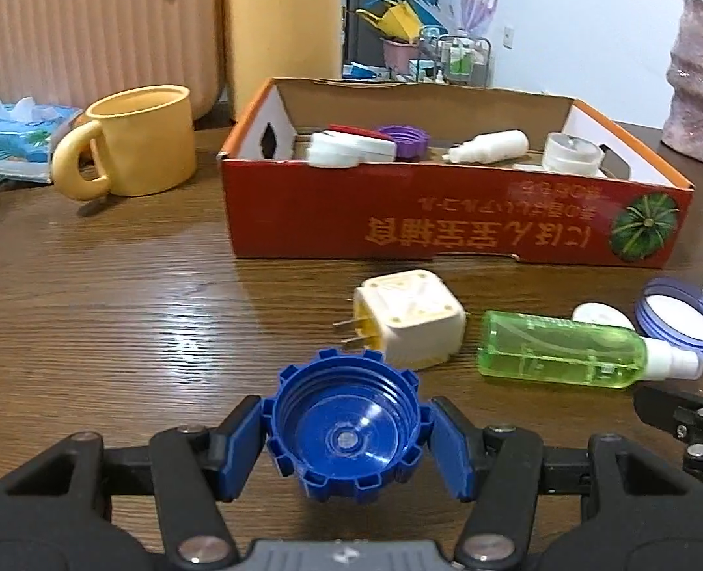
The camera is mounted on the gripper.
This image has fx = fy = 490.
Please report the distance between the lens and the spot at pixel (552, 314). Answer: It's about 0.276m away.
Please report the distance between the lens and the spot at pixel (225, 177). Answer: It's about 0.274m away.
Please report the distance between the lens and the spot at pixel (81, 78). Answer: It's about 0.457m away.
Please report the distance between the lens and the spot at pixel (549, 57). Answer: It's about 1.415m away.
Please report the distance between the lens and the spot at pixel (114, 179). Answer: It's about 0.376m away.
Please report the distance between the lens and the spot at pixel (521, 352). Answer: It's about 0.218m away.
